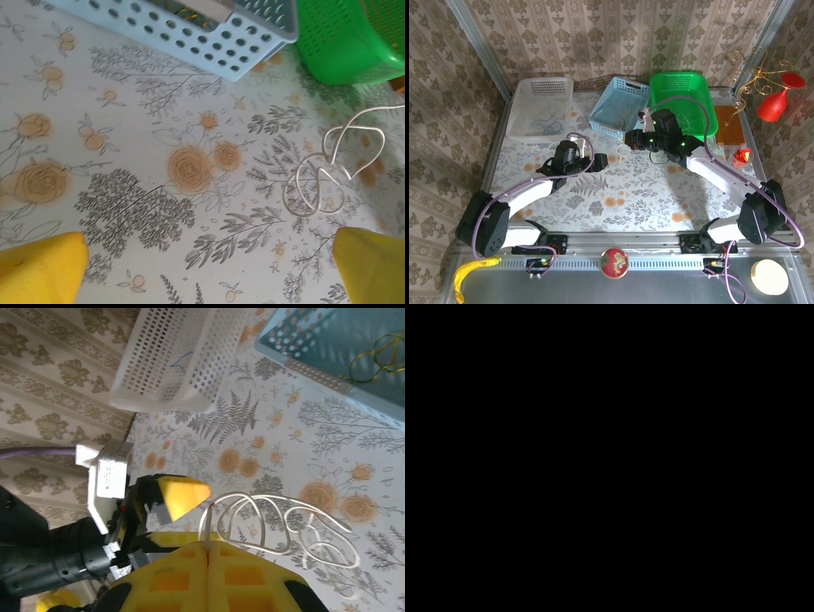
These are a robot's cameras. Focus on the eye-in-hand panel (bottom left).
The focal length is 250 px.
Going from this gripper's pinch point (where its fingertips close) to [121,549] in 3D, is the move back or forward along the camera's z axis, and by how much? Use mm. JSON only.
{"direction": "forward", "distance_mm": 115}

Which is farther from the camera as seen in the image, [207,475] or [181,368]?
[181,368]

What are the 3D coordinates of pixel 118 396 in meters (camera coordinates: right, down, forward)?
(-0.180, -0.133, 0.518)

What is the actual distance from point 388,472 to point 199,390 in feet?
0.861

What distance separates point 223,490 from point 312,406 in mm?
171

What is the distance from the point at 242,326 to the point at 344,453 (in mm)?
291

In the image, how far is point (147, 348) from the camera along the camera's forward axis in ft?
1.794

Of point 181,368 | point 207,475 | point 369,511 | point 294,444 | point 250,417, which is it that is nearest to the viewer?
point 369,511

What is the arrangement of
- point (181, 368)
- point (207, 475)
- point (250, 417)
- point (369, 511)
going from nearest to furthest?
point (369, 511), point (250, 417), point (207, 475), point (181, 368)

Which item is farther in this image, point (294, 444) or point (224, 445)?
point (224, 445)

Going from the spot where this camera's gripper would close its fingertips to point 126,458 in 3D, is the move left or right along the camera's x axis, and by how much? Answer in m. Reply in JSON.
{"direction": "left", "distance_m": 0.064}

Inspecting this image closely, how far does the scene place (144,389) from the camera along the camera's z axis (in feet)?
1.842

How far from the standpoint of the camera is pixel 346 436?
279 millimetres

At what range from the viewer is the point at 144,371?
553 mm

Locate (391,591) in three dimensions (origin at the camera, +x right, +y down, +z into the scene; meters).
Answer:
(0.167, 0.117, 0.218)

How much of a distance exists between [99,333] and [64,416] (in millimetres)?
226

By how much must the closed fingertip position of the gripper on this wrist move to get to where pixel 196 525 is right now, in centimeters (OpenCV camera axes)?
(-1.4, 7.0, 30.4)

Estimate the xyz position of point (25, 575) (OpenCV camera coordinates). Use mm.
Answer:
(-157, 102, 215)

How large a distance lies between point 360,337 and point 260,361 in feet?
0.467

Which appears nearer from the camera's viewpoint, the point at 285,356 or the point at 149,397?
the point at 285,356

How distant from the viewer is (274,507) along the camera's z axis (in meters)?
0.315

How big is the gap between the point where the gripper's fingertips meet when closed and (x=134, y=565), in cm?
10.6

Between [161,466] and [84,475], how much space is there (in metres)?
0.289

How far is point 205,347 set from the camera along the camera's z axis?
362 mm

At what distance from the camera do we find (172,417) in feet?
1.728

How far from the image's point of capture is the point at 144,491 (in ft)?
0.927

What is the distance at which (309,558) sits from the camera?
0.271m
